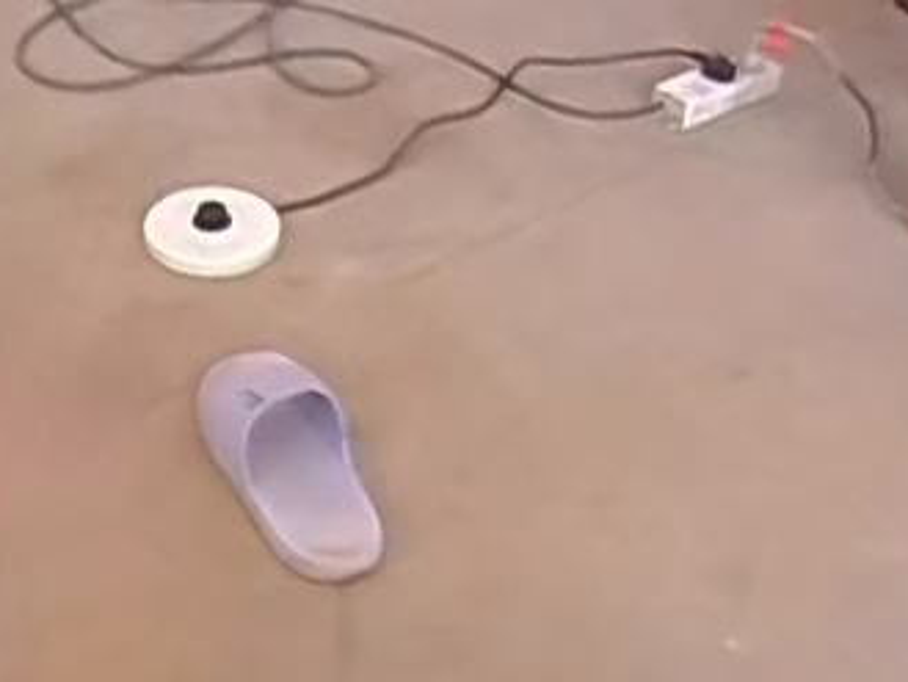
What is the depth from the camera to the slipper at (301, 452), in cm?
123.8
